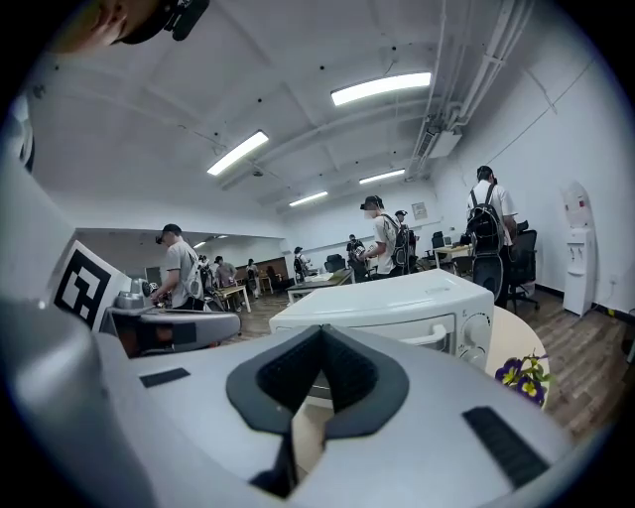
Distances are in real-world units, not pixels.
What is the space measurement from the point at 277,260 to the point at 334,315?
5.344 metres

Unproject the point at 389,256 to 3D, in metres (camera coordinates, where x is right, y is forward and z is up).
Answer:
(0.734, 1.539, -0.055)

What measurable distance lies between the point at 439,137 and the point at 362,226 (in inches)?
127.47

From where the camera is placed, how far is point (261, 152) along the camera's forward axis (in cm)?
279.8

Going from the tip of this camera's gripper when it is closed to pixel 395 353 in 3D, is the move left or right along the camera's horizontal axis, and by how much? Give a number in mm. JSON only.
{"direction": "right", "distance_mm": 43}

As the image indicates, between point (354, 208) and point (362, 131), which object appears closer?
point (362, 131)

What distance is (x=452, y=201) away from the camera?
3.109m

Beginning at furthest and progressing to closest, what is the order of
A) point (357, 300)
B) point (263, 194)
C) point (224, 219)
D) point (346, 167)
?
point (263, 194) → point (346, 167) → point (224, 219) → point (357, 300)

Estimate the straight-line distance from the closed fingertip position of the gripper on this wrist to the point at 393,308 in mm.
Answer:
180

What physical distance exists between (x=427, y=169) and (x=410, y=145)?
1249mm

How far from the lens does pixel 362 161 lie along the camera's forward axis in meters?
3.766

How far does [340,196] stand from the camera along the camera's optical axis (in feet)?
16.432

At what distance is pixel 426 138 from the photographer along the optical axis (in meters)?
2.215

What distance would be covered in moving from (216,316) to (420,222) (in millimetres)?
5273

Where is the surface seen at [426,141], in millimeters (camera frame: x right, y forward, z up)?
(2149, 2296, 2260)

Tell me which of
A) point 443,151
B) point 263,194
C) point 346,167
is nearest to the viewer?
point 443,151

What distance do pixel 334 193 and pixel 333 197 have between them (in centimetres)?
17.4

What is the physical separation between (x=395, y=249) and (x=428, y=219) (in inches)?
148.81

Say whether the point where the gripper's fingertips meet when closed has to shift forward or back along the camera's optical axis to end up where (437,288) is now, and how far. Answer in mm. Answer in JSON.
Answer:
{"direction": "forward", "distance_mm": 141}

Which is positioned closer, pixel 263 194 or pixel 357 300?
pixel 357 300

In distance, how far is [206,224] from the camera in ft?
9.883

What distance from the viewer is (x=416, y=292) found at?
263 millimetres

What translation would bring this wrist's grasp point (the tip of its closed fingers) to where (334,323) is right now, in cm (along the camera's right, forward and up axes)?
(3.1, 14.0, -7.4)

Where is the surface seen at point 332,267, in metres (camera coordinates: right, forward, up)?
(0.279, 3.588, -0.385)

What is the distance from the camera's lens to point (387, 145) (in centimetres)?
309.3

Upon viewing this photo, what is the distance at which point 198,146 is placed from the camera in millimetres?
1976

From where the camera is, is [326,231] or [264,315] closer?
[264,315]
